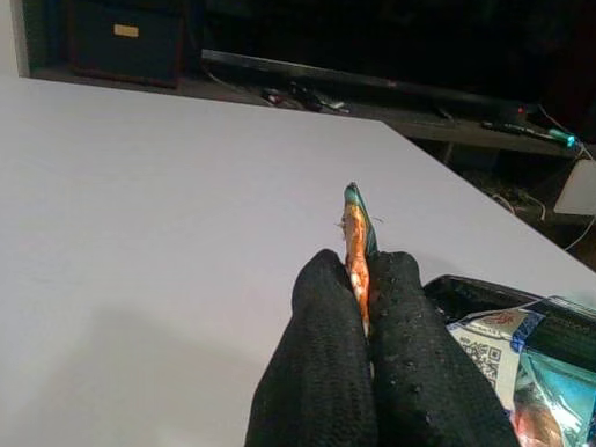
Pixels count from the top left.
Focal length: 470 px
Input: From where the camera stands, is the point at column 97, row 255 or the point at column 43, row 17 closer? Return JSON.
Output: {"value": "point at column 97, row 255"}
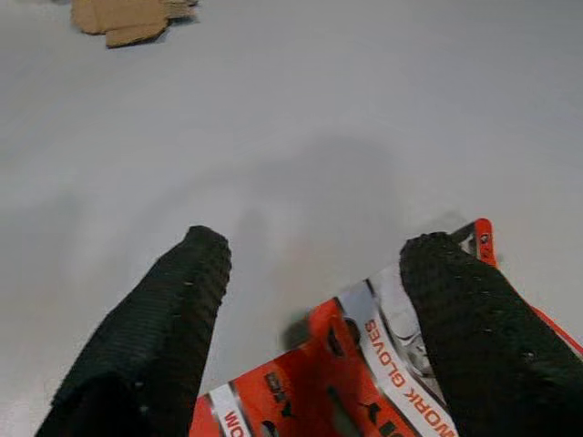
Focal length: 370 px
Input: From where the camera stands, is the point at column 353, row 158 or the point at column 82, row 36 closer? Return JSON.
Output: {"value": "point at column 353, row 158"}
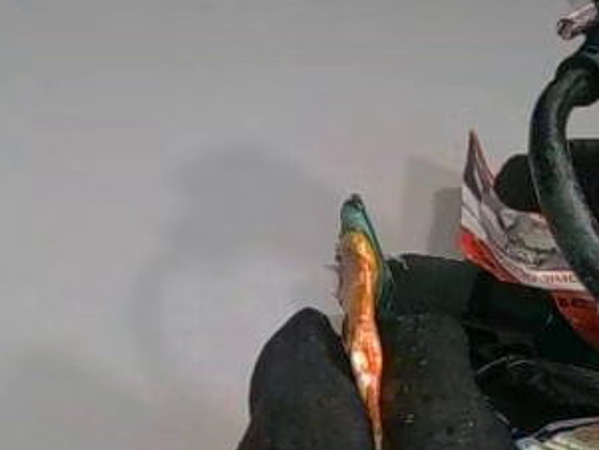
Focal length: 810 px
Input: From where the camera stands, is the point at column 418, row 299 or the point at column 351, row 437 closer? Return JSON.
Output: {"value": "point at column 351, row 437"}
